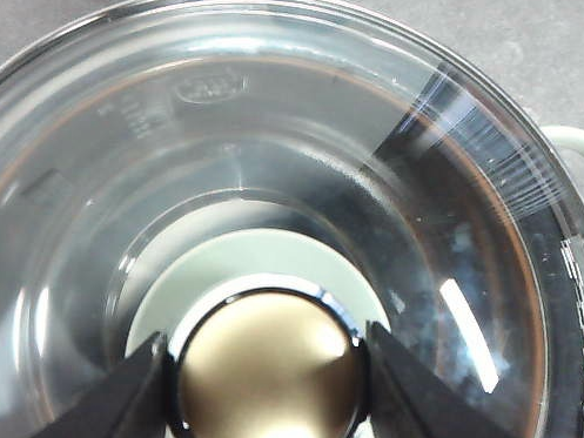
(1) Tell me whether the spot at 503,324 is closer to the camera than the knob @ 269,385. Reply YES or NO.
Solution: NO
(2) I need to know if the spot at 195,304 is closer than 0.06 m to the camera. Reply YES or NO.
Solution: NO
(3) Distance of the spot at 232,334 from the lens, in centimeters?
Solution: Roughly 11.3 cm from the viewpoint.
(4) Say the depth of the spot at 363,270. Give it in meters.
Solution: Somewhere near 0.272 m.
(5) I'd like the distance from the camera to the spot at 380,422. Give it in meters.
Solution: Roughly 0.086 m from the viewpoint.
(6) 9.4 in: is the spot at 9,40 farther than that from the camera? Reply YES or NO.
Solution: YES
